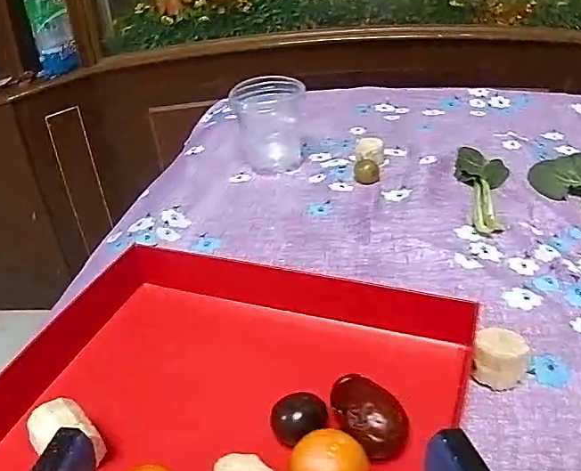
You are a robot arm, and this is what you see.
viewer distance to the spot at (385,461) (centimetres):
24.6
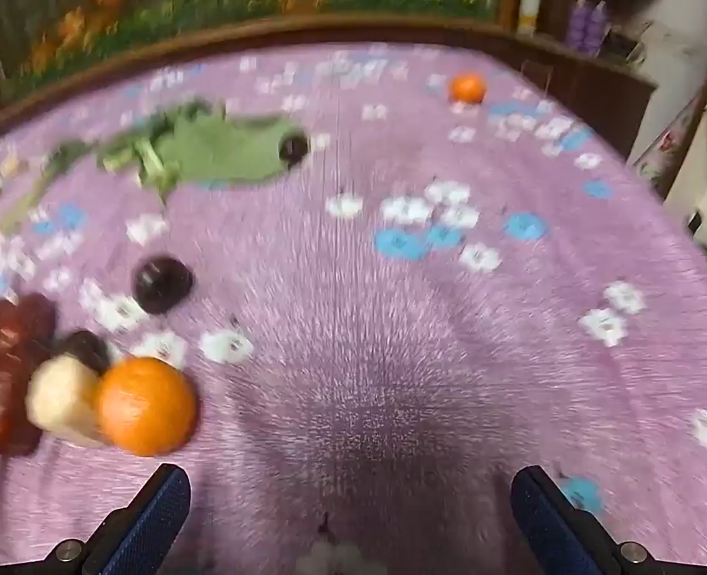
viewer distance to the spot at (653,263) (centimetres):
19.5
